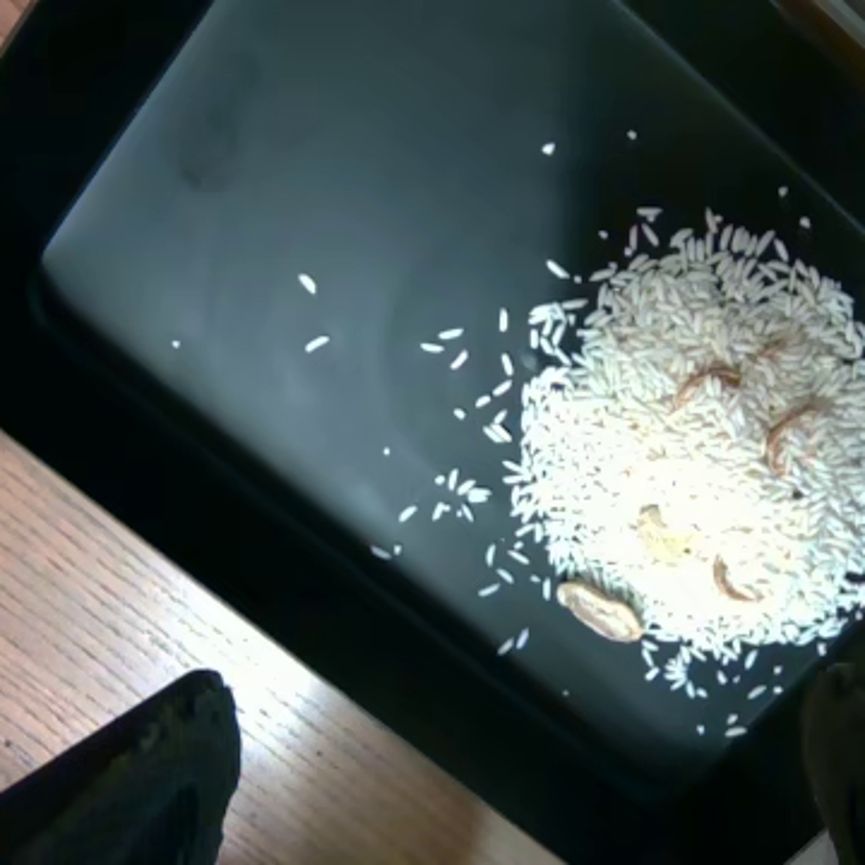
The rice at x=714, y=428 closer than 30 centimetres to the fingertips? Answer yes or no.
yes

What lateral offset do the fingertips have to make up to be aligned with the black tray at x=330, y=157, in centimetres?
left: 4.9 centimetres

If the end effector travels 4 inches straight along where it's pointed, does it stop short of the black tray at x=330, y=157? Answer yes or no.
yes

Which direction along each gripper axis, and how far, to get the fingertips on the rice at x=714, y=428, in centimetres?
right: 5.5 centimetres; down: 2.0 centimetres; forward: 12.1 centimetres

